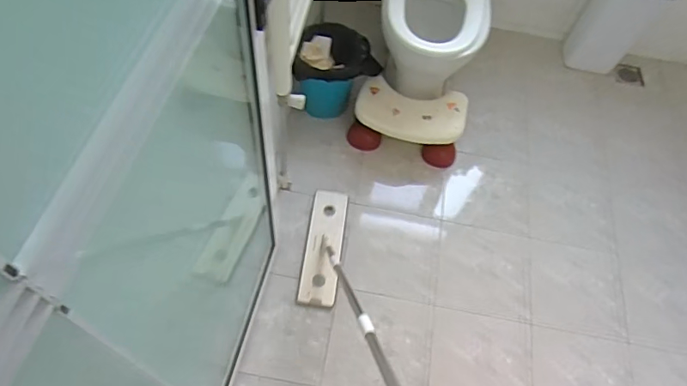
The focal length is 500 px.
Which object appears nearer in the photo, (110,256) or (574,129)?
(110,256)

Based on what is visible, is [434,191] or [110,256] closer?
[110,256]

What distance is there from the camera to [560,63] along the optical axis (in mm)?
1929

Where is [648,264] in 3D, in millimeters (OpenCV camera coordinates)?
(934, 219, 1522)

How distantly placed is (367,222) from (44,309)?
46.06 inches

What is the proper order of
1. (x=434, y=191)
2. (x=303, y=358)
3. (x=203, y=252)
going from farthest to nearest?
(x=434, y=191) → (x=203, y=252) → (x=303, y=358)

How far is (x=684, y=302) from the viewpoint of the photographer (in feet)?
4.828

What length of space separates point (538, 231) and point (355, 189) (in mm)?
599

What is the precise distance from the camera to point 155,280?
4.644 feet

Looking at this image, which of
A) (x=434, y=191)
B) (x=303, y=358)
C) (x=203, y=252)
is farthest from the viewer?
(x=434, y=191)

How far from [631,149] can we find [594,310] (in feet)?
2.021

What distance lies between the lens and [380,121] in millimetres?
1628

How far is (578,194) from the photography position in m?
1.609

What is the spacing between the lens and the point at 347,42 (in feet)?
5.462

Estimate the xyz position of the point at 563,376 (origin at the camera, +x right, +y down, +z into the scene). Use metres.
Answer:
(0.598, 0.500, 1.351)

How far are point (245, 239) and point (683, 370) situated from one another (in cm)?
130.0

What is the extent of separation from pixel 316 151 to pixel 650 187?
1.123 meters

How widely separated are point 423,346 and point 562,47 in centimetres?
131.4

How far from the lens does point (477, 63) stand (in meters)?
1.917

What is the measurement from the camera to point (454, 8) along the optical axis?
152.4 centimetres

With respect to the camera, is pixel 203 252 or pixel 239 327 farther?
pixel 203 252

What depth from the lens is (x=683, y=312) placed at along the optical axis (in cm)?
145.8

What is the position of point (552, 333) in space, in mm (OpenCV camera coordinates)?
(592, 398, 1408)
